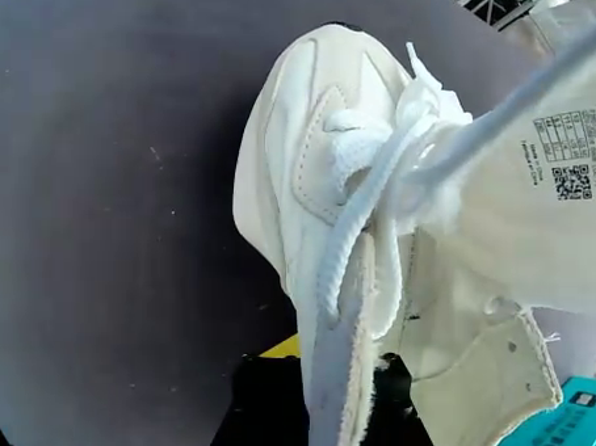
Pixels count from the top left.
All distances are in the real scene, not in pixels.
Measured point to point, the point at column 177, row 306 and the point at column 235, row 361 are 5.0 cm apart.
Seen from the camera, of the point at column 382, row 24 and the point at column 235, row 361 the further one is the point at column 382, row 24.
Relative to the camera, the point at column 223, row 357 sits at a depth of 15.8 cm.
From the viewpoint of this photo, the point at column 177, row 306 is 15.6 cm away.
